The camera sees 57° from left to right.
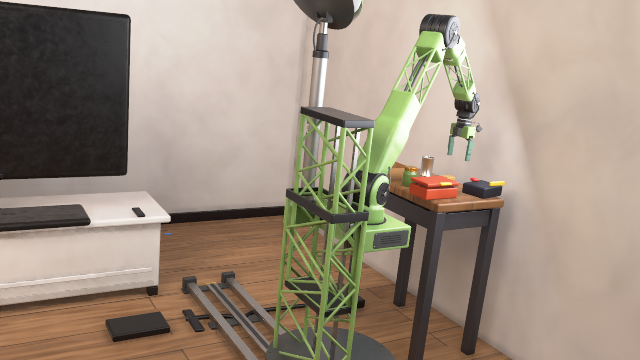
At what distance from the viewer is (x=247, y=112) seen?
437.6cm

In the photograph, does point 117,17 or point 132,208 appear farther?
point 132,208

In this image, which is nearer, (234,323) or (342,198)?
(342,198)

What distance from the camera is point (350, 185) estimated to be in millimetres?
1976

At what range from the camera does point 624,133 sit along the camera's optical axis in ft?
7.65

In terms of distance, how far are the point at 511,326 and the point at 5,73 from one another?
257.3cm

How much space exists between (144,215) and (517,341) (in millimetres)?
1913

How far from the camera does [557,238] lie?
261.6 centimetres

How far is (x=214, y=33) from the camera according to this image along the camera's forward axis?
410.0 cm

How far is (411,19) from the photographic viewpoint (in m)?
3.40

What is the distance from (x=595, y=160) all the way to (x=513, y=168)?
42.8 centimetres

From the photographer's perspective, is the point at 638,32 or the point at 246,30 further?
the point at 246,30

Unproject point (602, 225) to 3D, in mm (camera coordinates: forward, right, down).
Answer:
(2428, 1153, 186)

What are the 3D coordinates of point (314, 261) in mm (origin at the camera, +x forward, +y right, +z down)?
(2003, -19, 274)

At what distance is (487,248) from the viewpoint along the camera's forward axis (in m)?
2.72

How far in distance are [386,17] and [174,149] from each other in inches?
67.44

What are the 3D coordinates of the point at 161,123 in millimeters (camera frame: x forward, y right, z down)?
(4073, -1085, -387)

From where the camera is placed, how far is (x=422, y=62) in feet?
7.31

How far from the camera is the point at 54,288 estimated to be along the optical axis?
9.407 ft

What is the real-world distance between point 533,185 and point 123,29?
79.61 inches

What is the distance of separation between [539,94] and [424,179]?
65.9 centimetres

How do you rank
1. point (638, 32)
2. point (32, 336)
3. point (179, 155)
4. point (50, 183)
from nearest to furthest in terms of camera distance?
point (638, 32), point (32, 336), point (50, 183), point (179, 155)

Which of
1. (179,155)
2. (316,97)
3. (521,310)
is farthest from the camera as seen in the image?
(179,155)
